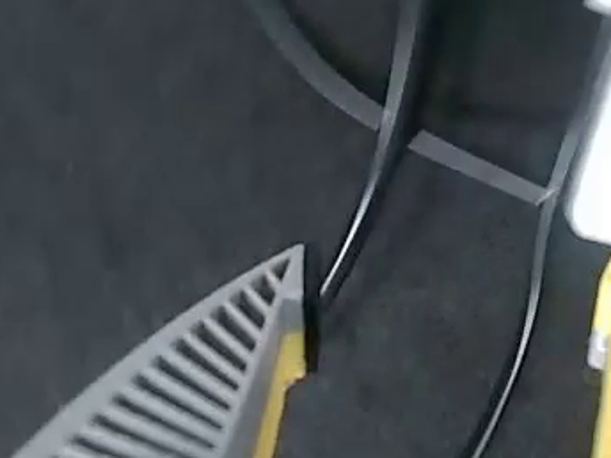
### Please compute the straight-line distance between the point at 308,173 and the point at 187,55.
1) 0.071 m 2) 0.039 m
2

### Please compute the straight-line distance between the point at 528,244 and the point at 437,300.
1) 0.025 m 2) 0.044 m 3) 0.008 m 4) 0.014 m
1

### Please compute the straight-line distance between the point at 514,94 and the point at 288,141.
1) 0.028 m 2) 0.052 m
2

